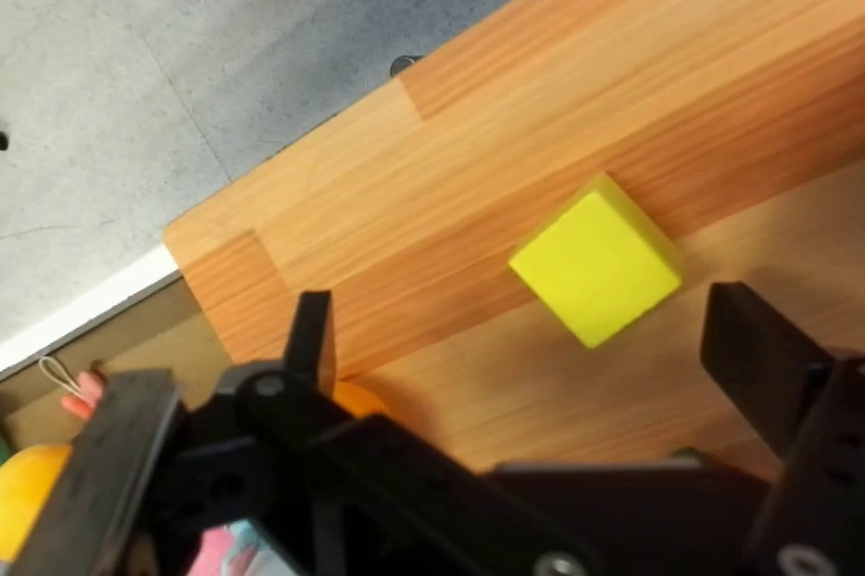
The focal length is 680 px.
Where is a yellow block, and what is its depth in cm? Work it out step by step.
Position in the image: (598, 268)
Edges: (555, 217), (645, 313)
Size in pixels = sqrt((645 - 555)**2 + (313 - 217)**2) = 132 px
Physical size ~ 3.0 cm
Distance = focal length * physical size / size in pixels = 680 * 3.0 / 132 = 15.5 cm
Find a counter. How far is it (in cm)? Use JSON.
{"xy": [470, 186], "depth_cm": 19.0}
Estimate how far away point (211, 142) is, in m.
0.878
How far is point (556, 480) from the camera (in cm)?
9.3
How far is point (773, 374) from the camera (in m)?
0.132
